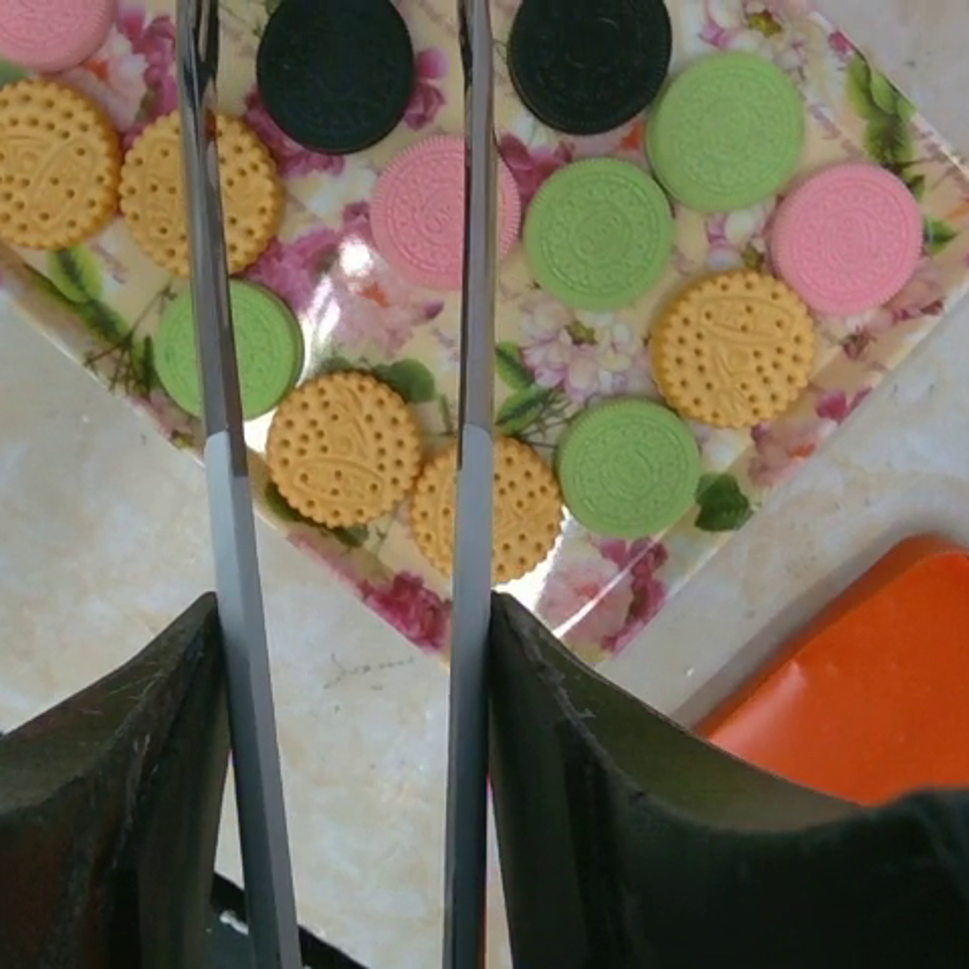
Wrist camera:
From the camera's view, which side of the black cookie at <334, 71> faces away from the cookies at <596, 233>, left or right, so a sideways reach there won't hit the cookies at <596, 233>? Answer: left
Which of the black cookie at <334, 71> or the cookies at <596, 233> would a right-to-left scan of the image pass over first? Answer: the cookies
